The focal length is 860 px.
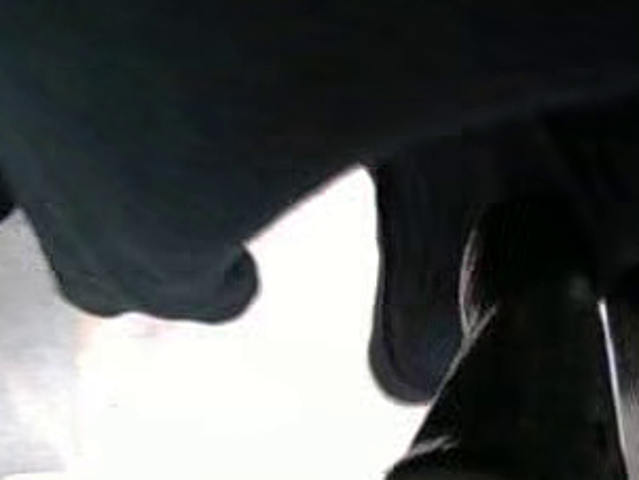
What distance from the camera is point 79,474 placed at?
671 mm

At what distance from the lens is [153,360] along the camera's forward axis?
69.1 cm

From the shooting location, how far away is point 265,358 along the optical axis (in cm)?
71.4

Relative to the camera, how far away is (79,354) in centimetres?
68.0

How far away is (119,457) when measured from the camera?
67.8 cm

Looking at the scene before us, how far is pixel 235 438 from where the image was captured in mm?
699

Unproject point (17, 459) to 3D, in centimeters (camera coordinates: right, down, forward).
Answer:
(-20.8, 15.3, 66.4)

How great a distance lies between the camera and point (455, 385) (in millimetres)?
63

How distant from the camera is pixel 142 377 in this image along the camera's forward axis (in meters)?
0.688

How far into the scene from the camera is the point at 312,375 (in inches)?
28.51
